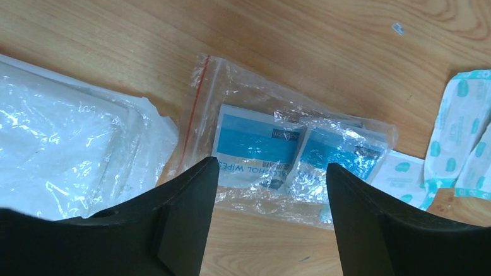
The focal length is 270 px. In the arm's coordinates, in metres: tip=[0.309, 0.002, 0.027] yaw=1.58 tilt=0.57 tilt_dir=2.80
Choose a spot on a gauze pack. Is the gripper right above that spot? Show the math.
Gauze pack: at (478, 90)
Spot straight below the gripper: (267, 157)
Gap right in the image ≈ 0.138 m
Gap up in the image ≈ 0.036 m
Image right, in the arm's axes = (cos(yaw), sin(yaw)) = (cos(1.58), sin(1.58)) = (-0.009, 1.000)
Image up, in the arm's axes = (-sin(yaw), cos(yaw)) = (-1.000, -0.009)
Move = gap right × image right + gap up × image up = 0.138 × (-0.009, 1.000) + 0.036 × (-1.000, -0.009) = (-0.037, 0.138) m
New position = tip + move = (0.309, 0.002) + (-0.037, 0.138) = (0.272, 0.140) m
Distance to move = √((-0.037)² + 0.138²) = 0.143 m
Lined up (within 0.02 m)? 0.143 ≥ 0.02, so no
